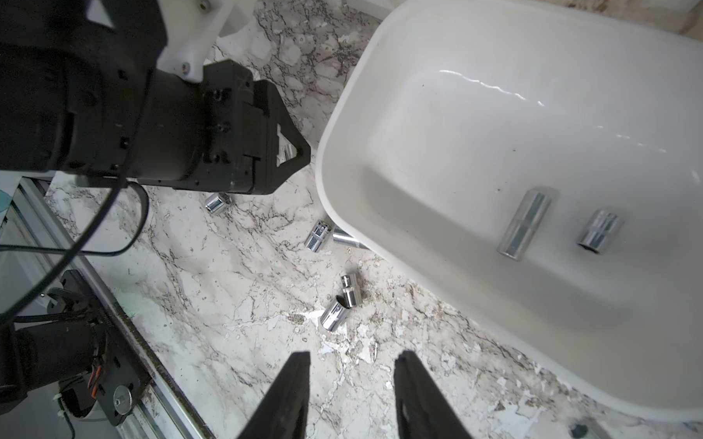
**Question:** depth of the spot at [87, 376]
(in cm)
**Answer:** 30.9 cm

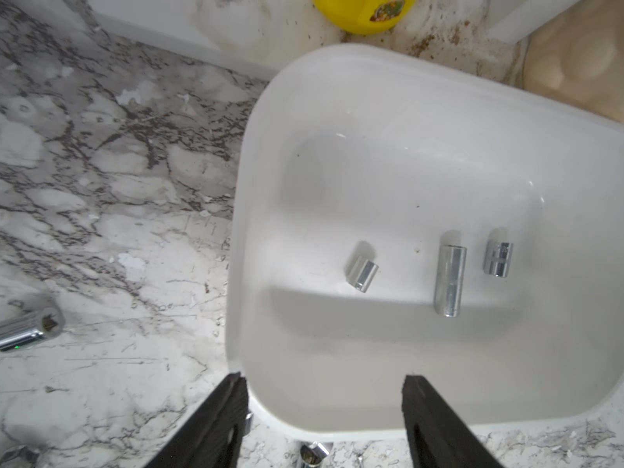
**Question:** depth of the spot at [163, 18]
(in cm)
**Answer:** 13.8 cm

